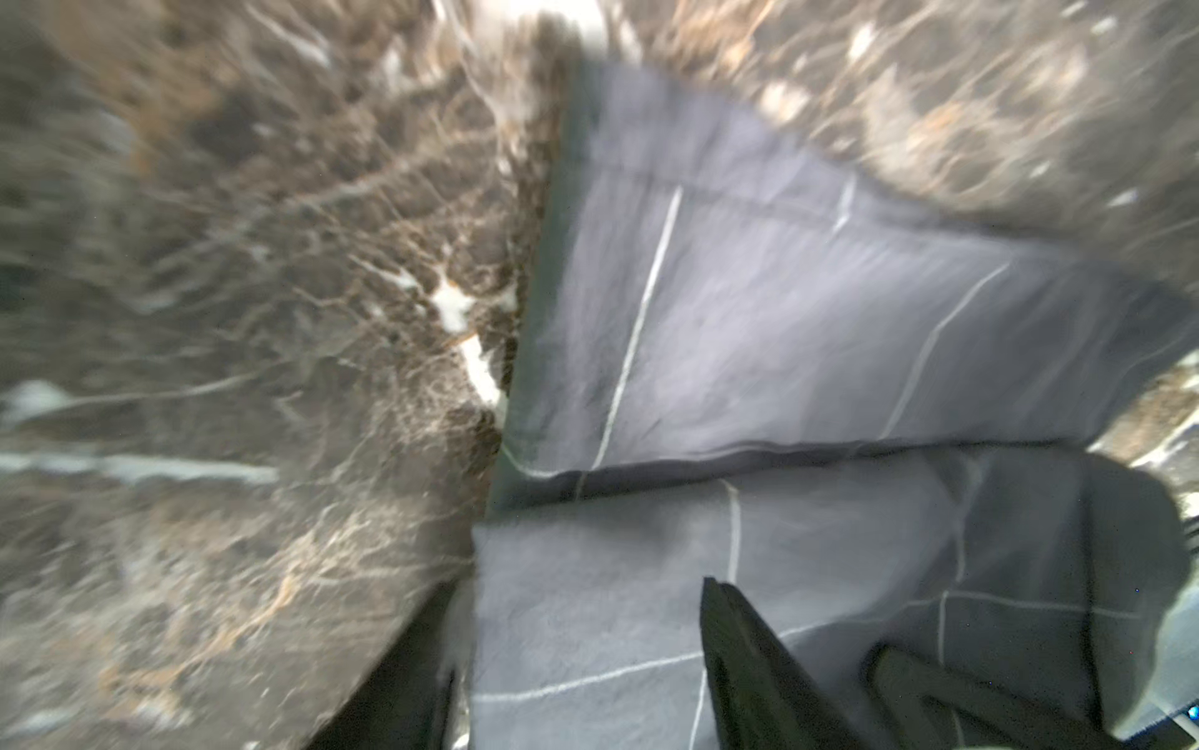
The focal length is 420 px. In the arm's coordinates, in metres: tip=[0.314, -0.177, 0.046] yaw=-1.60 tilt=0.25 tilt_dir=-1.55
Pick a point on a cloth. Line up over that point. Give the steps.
Cloth: at (822, 381)
Where the gripper would land: (564, 499)
Gap right in the picture ≈ 0.071 m
Gap up in the picture ≈ 0.032 m
Picture right, in the arm's axes = (cos(yaw), sin(yaw)) = (cos(-1.60), sin(-1.60)) = (-0.029, -1.000)
Picture up, in the arm's axes = (-sin(yaw), cos(yaw)) = (1.000, -0.029)
Move = gap right × picture right + gap up × picture up = 0.071 × (-0.029, -1.000) + 0.032 × (1.000, -0.029) = (0.030, -0.072) m
Target = tip + move = (0.314, -0.177) + (0.030, -0.072) = (0.344, -0.249) m
Distance to move = √(0.030² + (-0.072)²) = 0.078 m
Lined up to begin with (within 0.02 m)? 0.078 ≥ 0.02, so no
